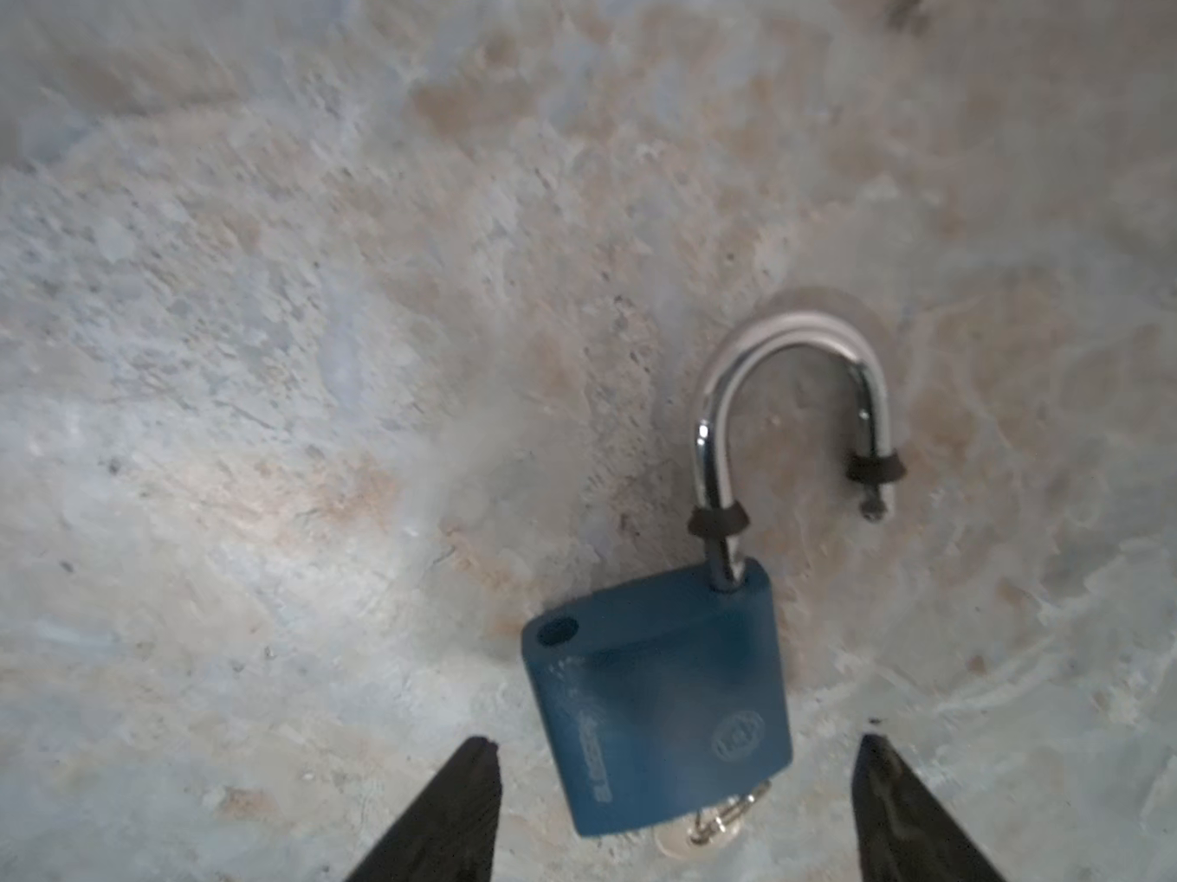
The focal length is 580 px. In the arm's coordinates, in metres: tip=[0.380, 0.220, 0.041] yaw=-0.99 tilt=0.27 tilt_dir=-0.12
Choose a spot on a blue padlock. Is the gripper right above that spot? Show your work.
Blue padlock: pixel (651, 660)
Where the gripper would land: (644, 740)
Gap right in the picture ≈ 0.001 m
Gap up in the picture ≈ 0.015 m
Picture right, in the arm's axes = (cos(yaw), sin(yaw)) = (cos(-0.99), sin(-0.99)) = (0.549, -0.836)
Picture up, in the arm's axes = (-sin(yaw), cos(yaw)) = (0.836, 0.549)
Move = gap right * picture right + gap up * picture up = 0.001 * (0.549, -0.836) + 0.015 * (0.836, 0.549) = (0.013, 0.007) m
Target = tip + move = (0.380, 0.220) + (0.013, 0.007) = (0.393, 0.227) m
Length of the move = sqrt(0.013^2 + 0.007^2) = 0.015 m
Lined up (within 0.02 m)? 0.015 < 0.02, so yes
